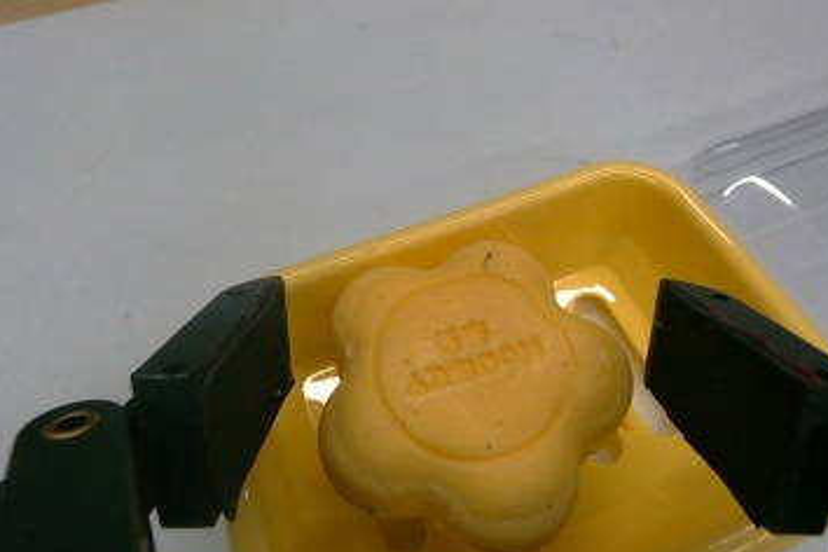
The camera's distance to the flower-shaped soap comes out to nine centimetres.
A gripper closing on the flower-shaped soap needs an opening of about six centimetres.
